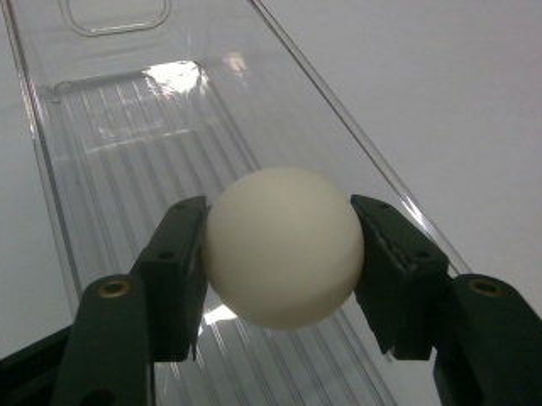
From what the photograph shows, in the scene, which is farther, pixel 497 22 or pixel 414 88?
pixel 497 22

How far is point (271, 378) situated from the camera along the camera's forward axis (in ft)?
0.494

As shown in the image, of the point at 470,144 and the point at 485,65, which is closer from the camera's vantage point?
the point at 470,144

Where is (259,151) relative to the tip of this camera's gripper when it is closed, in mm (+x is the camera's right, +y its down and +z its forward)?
(-7, -38, 100)

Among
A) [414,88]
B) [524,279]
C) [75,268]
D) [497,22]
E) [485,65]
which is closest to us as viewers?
[75,268]

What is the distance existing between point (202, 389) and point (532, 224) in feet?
0.681

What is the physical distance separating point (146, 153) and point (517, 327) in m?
0.178

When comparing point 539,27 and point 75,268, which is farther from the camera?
point 539,27

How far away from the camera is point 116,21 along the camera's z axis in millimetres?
250

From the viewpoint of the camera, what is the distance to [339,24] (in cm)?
30.1

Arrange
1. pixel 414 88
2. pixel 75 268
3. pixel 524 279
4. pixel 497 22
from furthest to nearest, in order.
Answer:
1. pixel 497 22
2. pixel 414 88
3. pixel 524 279
4. pixel 75 268

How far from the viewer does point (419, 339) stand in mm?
78

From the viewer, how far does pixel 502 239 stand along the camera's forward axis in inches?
8.48

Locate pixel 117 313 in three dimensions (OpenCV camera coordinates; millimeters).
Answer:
(-26, 19, 60)

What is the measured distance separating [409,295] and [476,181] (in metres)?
0.193

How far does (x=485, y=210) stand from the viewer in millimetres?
225

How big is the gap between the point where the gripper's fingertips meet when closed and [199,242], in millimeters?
33

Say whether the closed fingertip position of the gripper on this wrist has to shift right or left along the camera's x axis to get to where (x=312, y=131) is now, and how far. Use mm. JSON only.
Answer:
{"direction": "right", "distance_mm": 25}

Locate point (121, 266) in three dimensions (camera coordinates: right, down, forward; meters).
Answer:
(-0.067, 0.029, 0.160)

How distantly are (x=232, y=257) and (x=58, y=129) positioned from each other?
16.2 centimetres

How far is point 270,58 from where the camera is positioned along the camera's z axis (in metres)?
0.261

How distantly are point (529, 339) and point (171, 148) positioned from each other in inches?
6.99

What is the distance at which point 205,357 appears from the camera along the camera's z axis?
15.0 cm

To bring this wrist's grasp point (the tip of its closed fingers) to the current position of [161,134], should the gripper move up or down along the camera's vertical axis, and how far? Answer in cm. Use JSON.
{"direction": "up", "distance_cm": 4.6}

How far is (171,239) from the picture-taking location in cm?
7.9

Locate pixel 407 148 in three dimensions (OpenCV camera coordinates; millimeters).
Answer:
(86, -35, 240)
